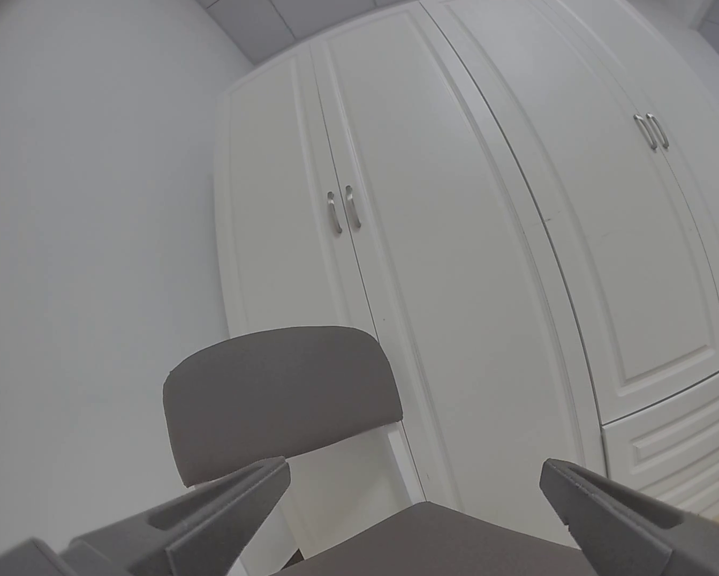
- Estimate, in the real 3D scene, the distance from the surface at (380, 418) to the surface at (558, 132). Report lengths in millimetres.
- ~726mm
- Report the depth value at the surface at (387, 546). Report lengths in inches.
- ~11.6in
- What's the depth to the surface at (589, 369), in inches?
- ~16.0in
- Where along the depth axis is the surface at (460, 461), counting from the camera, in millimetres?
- ~467mm
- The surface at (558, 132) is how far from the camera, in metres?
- ~0.495m
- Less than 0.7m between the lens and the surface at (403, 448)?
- yes
